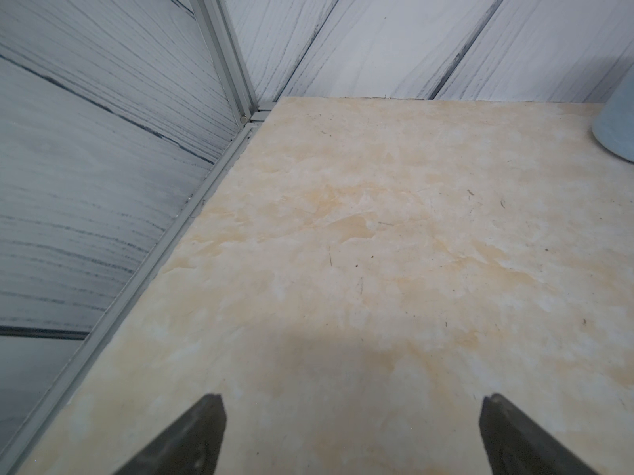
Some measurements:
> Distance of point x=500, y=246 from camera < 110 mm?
No
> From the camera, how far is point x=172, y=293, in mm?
About 217 mm
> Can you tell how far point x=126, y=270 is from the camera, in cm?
About 28.6 cm
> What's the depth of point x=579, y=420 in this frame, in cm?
About 12.4 cm
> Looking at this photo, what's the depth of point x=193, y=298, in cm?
About 21.1 cm
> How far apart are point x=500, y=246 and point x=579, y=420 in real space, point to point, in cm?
About 11.1 cm
